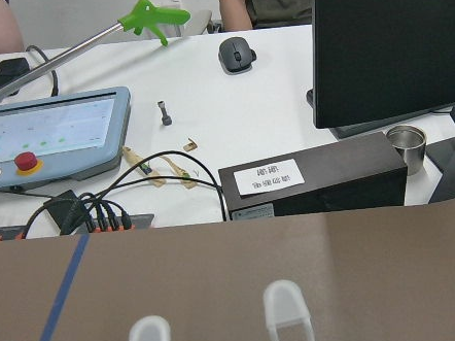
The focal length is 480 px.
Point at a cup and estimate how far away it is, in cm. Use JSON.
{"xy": [407, 139], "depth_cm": 67.8}
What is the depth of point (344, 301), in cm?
40.8
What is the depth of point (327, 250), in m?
0.451
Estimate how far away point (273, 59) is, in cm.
96.4
